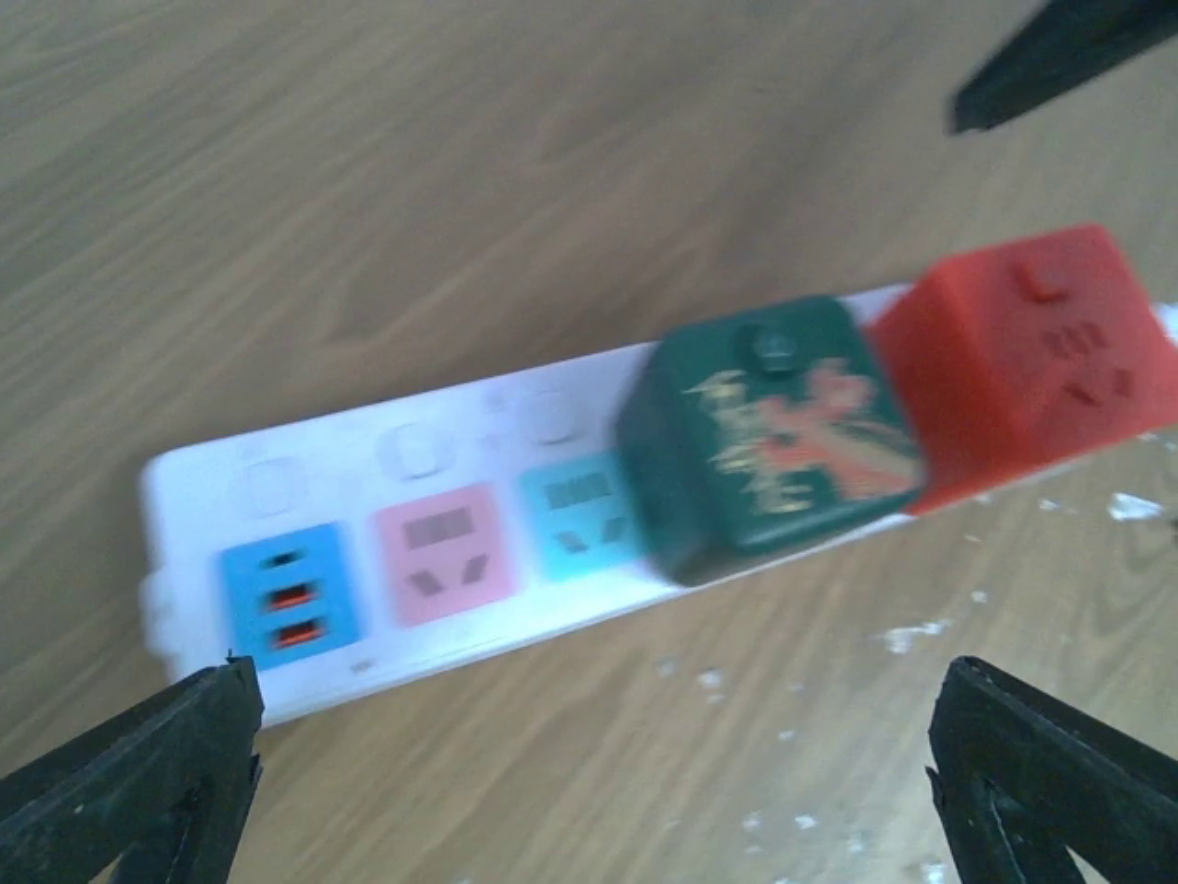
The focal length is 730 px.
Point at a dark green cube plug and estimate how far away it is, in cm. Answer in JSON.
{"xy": [766, 442], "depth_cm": 16.1}
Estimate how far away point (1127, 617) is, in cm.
25.9
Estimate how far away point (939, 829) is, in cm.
22.5
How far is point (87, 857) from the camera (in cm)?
6.5
